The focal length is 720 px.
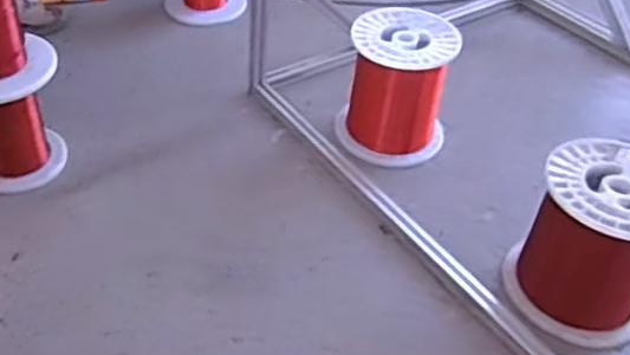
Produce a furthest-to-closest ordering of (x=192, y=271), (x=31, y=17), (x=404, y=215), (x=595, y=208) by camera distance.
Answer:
(x=31, y=17), (x=404, y=215), (x=192, y=271), (x=595, y=208)

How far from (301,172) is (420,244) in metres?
0.255

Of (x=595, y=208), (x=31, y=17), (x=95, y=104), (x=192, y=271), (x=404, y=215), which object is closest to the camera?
(x=595, y=208)

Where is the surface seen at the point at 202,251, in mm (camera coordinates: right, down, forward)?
(-193, 125, 1218)

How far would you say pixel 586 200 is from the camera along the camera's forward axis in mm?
1072

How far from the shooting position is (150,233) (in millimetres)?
1234

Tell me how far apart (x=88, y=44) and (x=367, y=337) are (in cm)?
93.8

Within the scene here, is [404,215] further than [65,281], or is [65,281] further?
[404,215]

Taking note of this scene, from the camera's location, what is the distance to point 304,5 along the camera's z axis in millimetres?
1589

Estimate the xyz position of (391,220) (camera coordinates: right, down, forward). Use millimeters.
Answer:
(127, 73, 1309)

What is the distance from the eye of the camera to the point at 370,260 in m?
1.245

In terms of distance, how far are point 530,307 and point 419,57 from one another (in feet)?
1.459

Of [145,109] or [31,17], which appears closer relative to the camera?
[145,109]

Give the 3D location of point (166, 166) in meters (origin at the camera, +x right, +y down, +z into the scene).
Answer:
(-0.285, -0.021, 1.349)

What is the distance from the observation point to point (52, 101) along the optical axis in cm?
143.4

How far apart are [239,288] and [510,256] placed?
445 mm

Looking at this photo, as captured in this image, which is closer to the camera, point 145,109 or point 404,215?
point 404,215

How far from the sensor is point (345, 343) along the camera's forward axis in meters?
1.124

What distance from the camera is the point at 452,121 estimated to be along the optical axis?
1.557m

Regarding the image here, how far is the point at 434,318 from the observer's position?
1.164m

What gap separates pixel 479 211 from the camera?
1342 millimetres

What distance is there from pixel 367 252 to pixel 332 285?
96mm

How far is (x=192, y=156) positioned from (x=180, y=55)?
1.183ft
